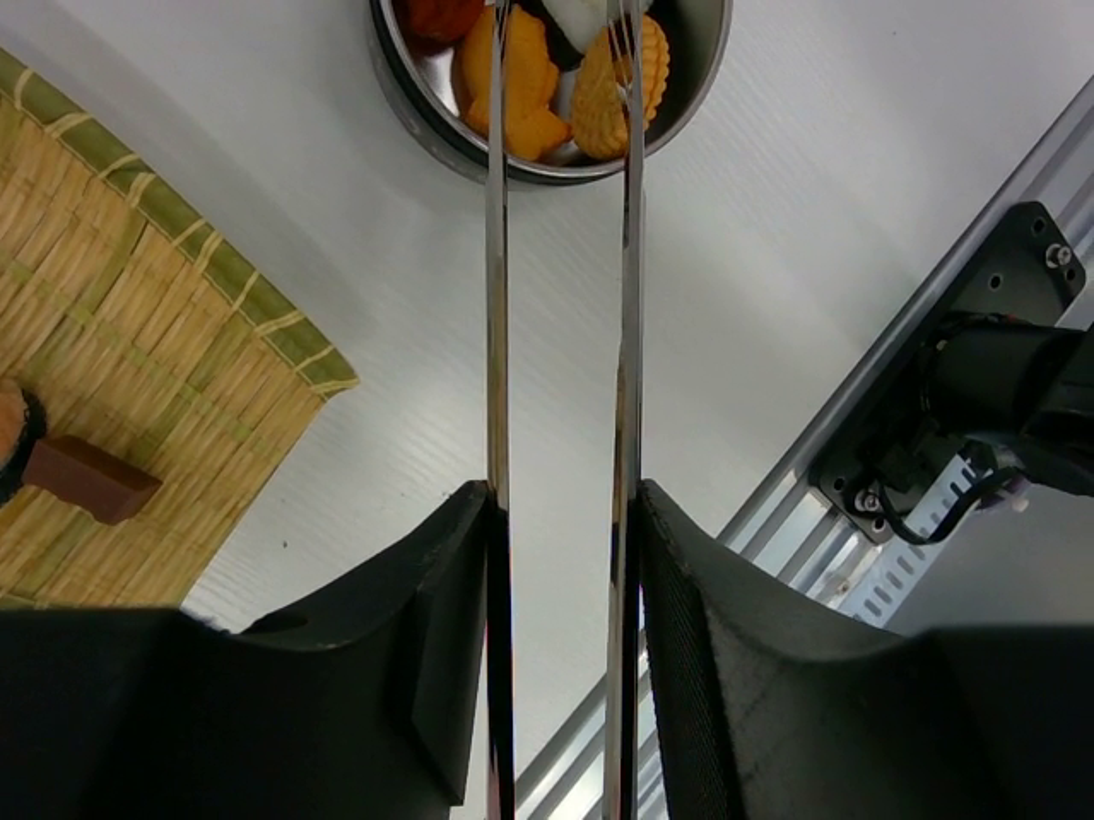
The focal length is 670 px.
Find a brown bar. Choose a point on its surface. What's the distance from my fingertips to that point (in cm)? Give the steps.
Where the fingertips would meet: pixel (559, 497), depth ≈ 14.9 cm
Brown bar: pixel (70, 468), depth ≈ 21.8 cm
Ahead = object depth − fingertip depth = 21.8 − 14.9 = 6.9 cm
Right of the fingertips ≈ -16.1 cm
Down from the fingertips ≈ 0.0 cm
Distance = √(ahead² + right² + down²) = √(6.9² + (-16.1)² + 0.0²) = 17.5 cm
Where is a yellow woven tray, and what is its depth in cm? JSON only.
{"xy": [158, 349], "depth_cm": 23.4}
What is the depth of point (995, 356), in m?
0.31
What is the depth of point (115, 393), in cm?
23.6
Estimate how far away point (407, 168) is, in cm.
26.5
